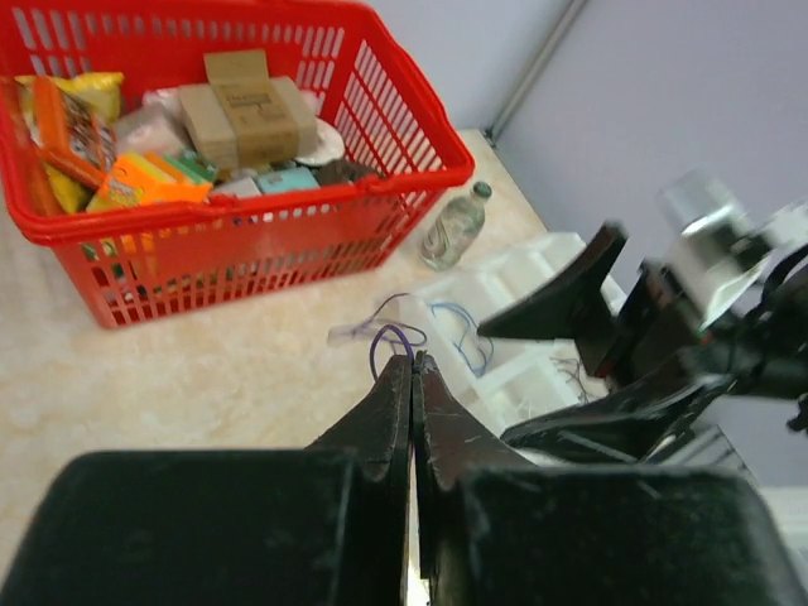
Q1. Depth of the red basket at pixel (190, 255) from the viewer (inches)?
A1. 19.3 inches

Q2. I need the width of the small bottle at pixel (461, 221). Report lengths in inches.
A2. 2.3 inches

